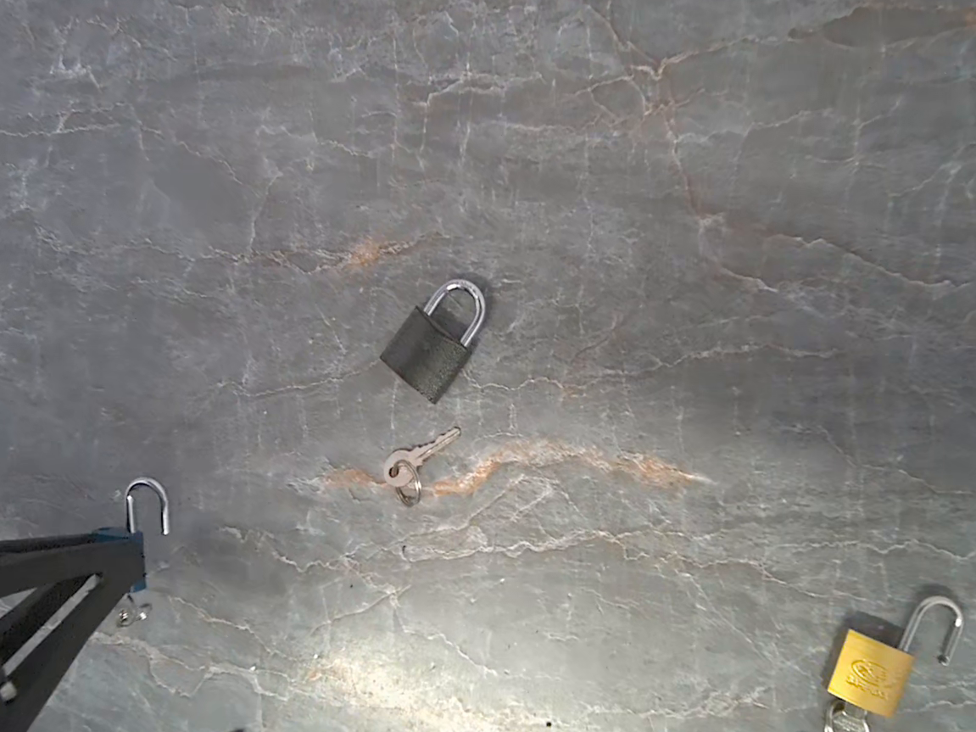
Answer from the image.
Does the left side of the frame lie nearer to the brass padlock at 873,667 than the right side does?
No.
If this photo were flipped top-to-bottom, on which side of centre would the brass padlock at 873,667 be: left or right?
Right.
